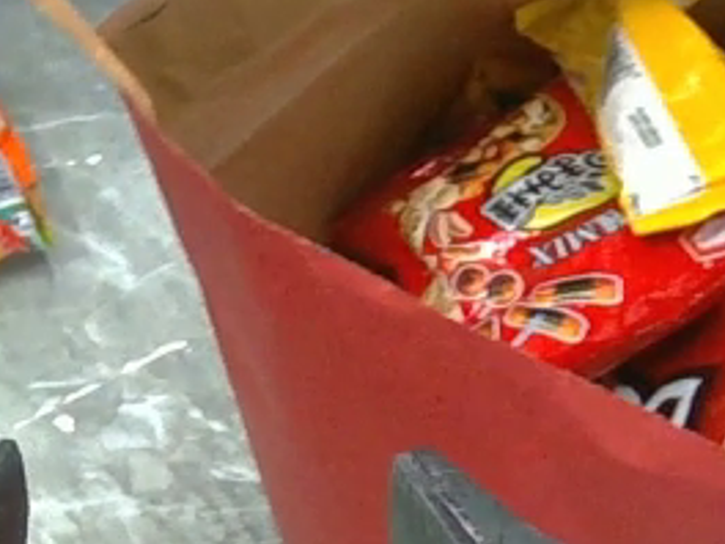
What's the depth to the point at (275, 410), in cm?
29.5 centimetres

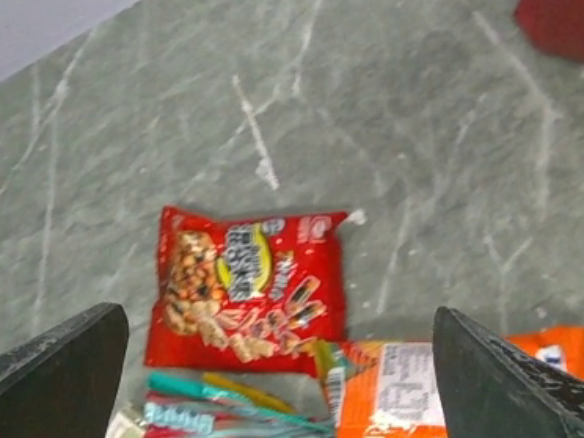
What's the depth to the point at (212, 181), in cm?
47.3 centimetres

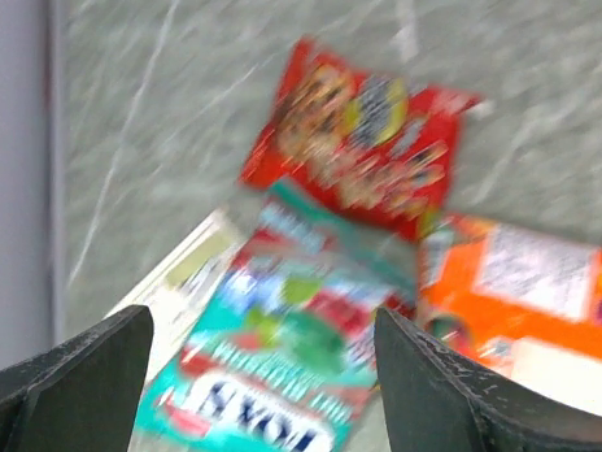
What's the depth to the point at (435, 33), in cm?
39.6 centimetres

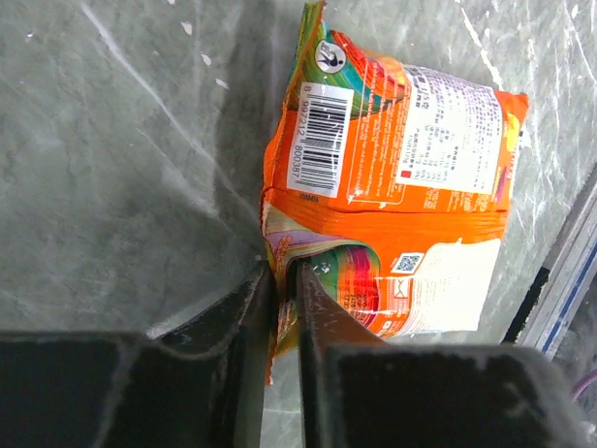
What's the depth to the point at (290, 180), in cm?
13.0 centimetres

